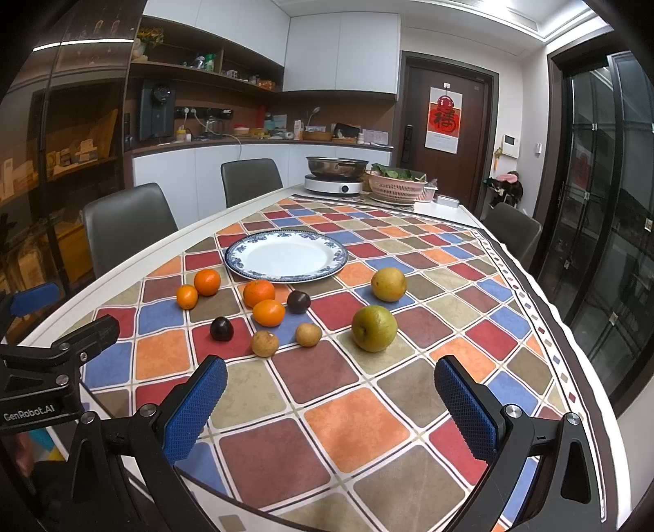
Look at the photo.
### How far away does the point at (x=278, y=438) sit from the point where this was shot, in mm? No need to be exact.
170 mm

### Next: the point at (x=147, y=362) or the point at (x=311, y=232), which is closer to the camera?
the point at (x=147, y=362)

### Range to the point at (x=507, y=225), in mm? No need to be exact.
744 mm

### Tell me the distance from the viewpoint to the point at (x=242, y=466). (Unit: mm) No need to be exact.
144 mm

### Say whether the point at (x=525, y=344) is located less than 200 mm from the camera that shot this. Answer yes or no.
no

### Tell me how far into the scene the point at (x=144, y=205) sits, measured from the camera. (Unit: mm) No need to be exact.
734 mm

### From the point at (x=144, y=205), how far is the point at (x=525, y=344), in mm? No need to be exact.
1150 mm

